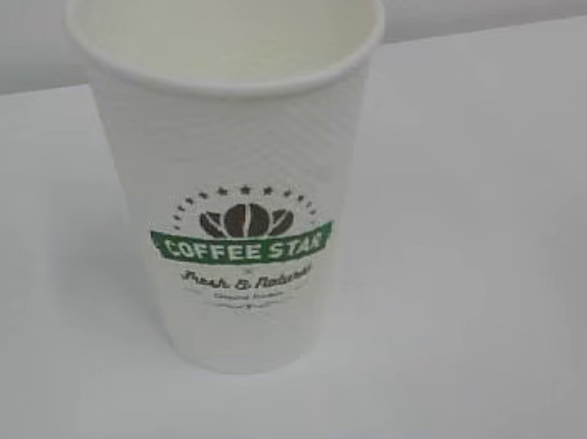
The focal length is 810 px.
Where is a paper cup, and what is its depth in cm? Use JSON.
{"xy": [229, 55], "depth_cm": 26.9}
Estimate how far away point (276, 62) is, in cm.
26.8
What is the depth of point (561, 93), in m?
0.44
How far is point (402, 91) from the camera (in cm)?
43.4
